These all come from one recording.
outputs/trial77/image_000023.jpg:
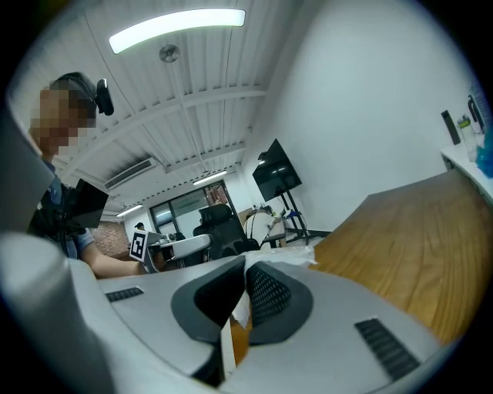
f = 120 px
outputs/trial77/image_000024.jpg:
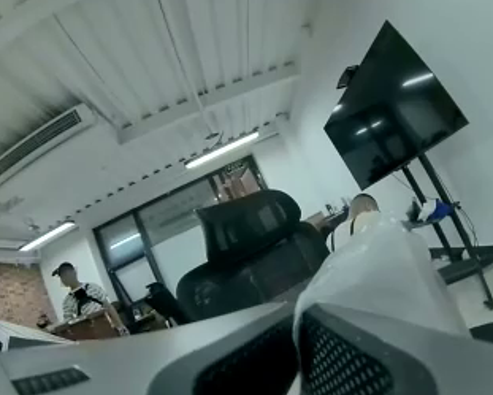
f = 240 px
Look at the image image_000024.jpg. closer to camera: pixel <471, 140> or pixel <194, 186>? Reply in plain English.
Pixel <471, 140> is nearer.
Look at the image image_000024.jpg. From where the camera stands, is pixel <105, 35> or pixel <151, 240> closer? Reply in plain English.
It's pixel <105, 35>.
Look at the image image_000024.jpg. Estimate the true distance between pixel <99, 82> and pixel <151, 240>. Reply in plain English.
My estimate is 2.69 m.
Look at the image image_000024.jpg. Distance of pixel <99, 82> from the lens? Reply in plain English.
Depth: 1.91 m.
